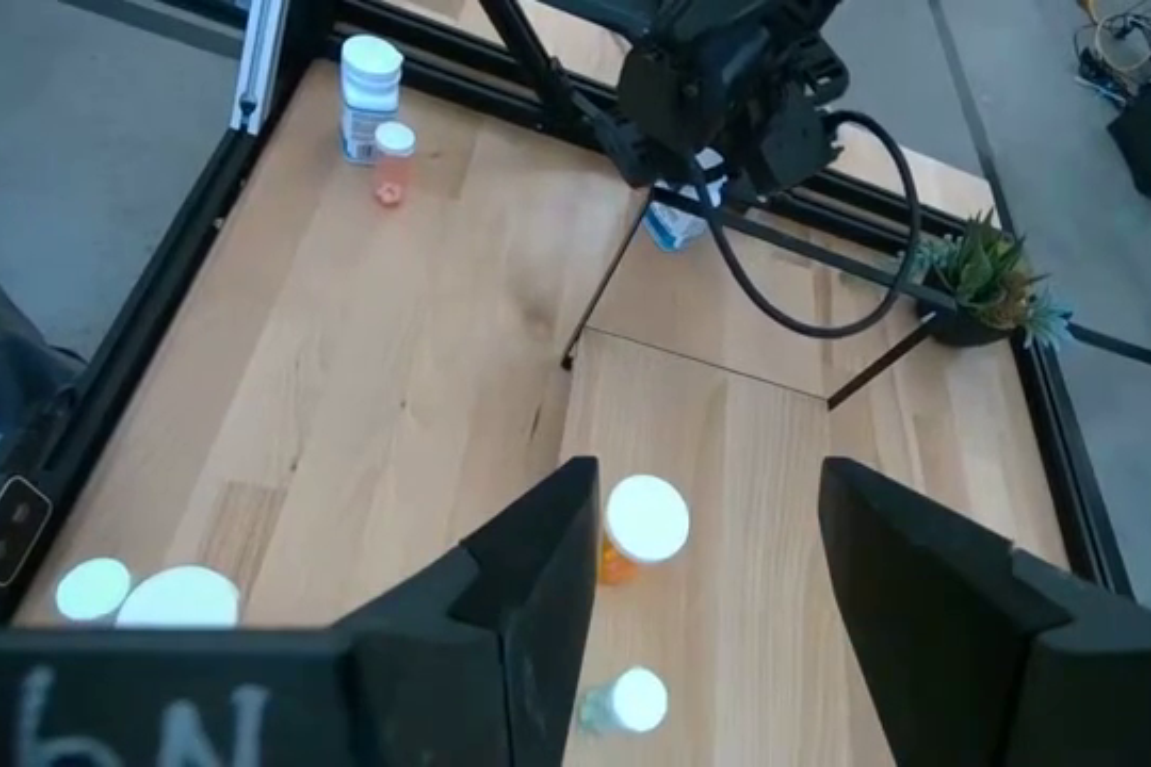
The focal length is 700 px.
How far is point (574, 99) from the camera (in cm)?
60.3
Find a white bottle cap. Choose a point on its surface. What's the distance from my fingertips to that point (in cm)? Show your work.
Where the fingertips would meet: at (704, 497), depth ≈ 10.9 cm
White bottle cap: at (644, 510), depth ≈ 35.8 cm
Forward = object depth - fingertip depth = 35.8 - 10.9 = 24.9 cm
Right of the fingertips ≈ -0.7 cm
Down from the fingertips ≈ 4.9 cm
Total distance = √(forward² + right² + down²) = √(24.9² + (-0.7)² + 4.9²) = 25.4 cm
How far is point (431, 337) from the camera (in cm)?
48.8
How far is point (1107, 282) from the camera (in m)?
2.571
